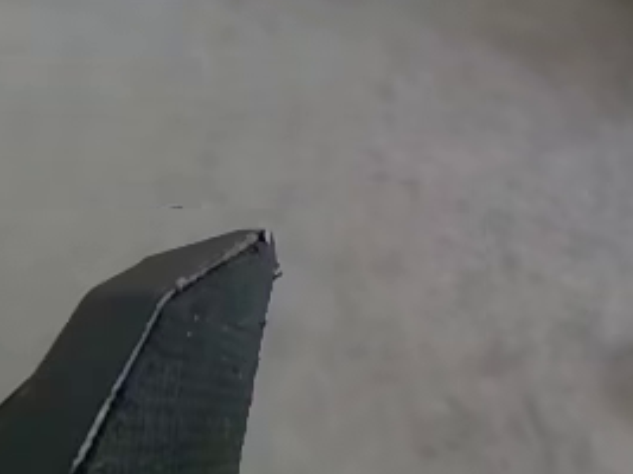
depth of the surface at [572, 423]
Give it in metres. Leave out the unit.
0.166
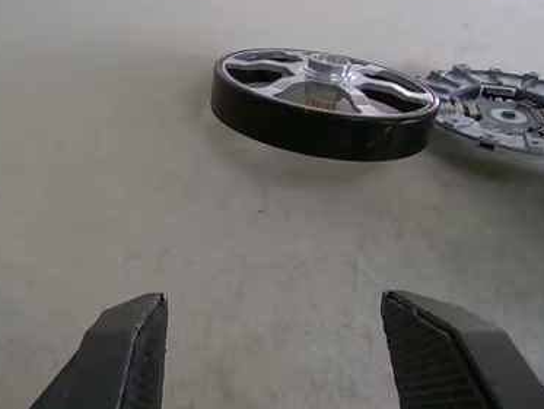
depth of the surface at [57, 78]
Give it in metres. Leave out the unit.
0.228
